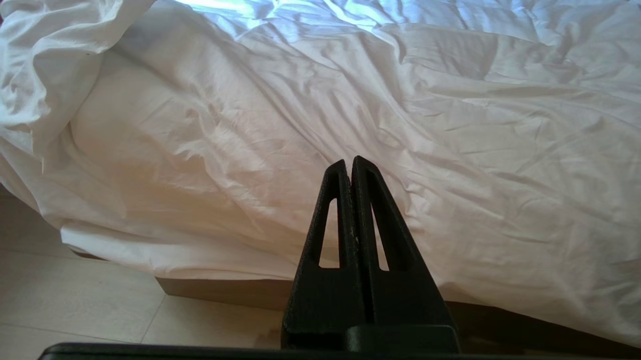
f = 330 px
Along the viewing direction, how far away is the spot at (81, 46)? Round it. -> 40cm
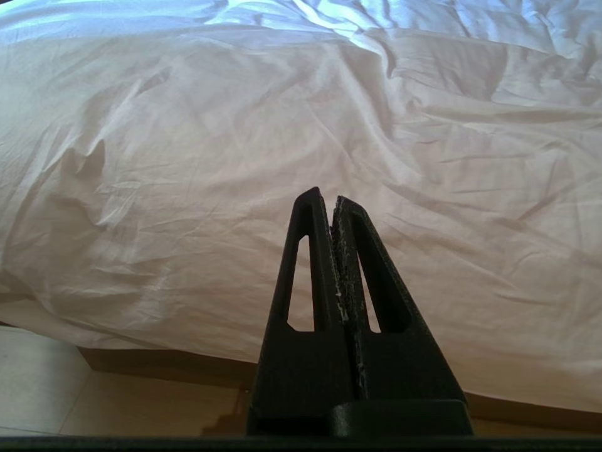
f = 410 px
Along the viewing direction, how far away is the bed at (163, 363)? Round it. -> 77cm
